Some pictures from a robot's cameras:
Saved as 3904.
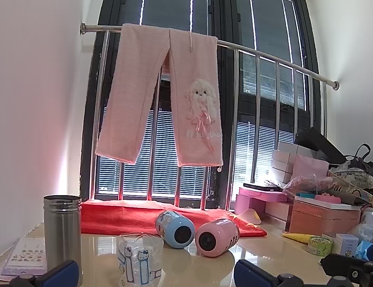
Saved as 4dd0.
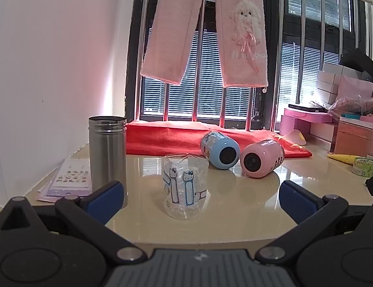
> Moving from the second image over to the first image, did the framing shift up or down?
up
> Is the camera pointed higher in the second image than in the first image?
no
